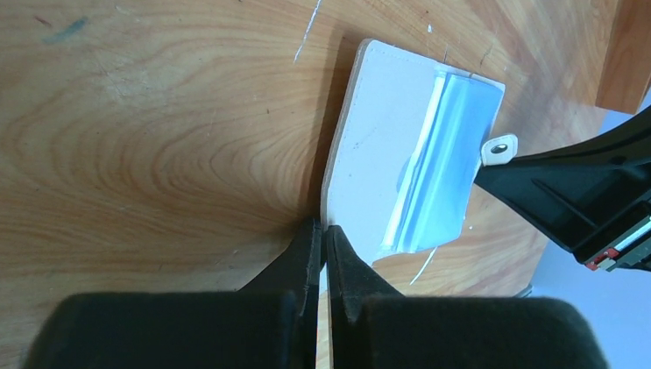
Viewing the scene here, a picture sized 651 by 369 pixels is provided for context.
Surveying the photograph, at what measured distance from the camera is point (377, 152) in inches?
6.13

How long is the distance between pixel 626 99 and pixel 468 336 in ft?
2.000

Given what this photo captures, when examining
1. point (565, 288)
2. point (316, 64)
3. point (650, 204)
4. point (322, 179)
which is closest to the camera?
point (316, 64)

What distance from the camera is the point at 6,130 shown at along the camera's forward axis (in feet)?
0.237

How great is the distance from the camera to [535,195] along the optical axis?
0.816 ft

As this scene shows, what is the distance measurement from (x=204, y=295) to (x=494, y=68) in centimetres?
23.8

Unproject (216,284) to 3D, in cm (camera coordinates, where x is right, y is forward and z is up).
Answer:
(-3.7, 12.8, -3.4)

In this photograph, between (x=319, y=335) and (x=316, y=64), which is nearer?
(x=319, y=335)

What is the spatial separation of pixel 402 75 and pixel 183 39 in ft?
0.288

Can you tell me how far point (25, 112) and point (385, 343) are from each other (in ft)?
0.264

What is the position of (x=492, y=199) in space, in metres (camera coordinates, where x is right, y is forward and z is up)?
(0.145, 0.326, -0.013)

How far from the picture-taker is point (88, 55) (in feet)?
0.253

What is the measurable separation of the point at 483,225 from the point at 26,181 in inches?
12.90

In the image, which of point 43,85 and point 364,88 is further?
point 364,88

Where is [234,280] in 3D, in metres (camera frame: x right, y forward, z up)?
(-0.032, 0.132, -0.033)

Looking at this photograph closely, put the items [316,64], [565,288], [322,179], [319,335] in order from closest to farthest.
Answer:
[319,335]
[316,64]
[322,179]
[565,288]

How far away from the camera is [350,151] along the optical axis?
0.144 m

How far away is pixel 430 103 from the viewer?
17.1cm

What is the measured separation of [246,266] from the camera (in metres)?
0.135

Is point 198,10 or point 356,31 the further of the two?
point 356,31

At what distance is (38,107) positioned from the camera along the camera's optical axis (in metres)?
0.074

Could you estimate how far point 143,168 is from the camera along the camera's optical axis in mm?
94

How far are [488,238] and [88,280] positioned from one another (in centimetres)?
34.7
